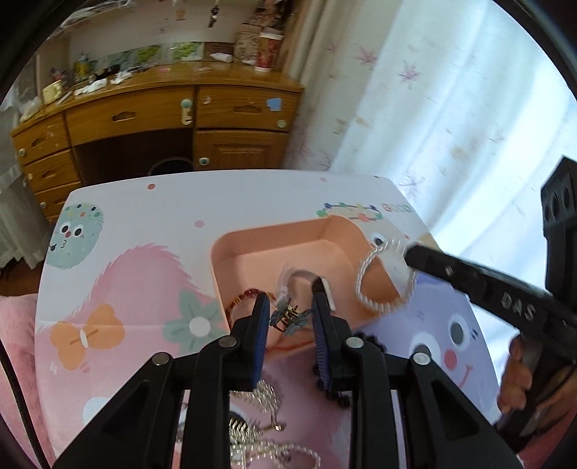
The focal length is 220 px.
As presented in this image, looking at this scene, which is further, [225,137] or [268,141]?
[268,141]

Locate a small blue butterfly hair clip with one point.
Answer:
(288, 318)

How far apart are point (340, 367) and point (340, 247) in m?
0.231

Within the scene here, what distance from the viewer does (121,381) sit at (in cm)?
13.5

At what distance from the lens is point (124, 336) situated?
0.534 ft

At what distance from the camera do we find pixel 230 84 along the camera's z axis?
20.62 inches

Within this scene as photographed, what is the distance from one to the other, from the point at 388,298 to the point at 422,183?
0.297 meters

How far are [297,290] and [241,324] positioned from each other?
160 mm

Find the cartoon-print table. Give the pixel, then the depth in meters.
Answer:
(137,217), 0.246 meters

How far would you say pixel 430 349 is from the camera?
0.761ft

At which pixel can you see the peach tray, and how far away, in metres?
[252, 245], 0.246 metres

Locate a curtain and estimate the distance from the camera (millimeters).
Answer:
(432, 90), 305 millimeters

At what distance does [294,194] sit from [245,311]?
0.202 metres

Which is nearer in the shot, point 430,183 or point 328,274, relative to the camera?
point 328,274

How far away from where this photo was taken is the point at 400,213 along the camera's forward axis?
1.300 feet

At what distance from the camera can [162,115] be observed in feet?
1.728

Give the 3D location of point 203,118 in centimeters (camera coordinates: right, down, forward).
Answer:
(-26.7, -40.4, 59.2)

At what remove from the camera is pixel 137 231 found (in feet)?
0.769

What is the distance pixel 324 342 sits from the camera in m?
0.076

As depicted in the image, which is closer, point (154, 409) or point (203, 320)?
point (154, 409)

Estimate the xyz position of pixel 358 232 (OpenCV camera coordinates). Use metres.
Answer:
(0.086, -0.014, 0.258)
